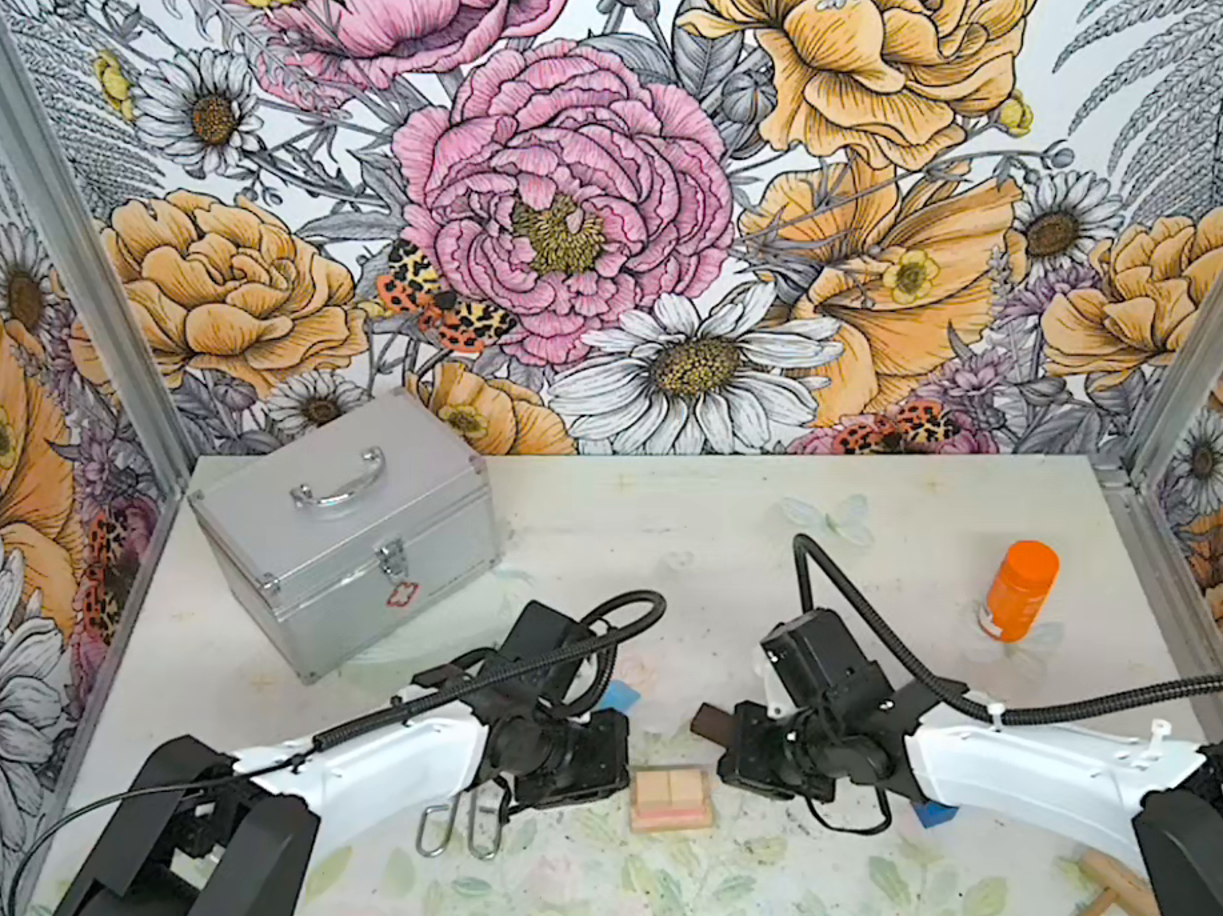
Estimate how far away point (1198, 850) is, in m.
0.473
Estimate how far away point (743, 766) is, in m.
0.818
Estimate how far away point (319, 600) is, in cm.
95.7
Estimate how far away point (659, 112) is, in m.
0.941
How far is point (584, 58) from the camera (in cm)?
90.2
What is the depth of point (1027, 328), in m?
1.137
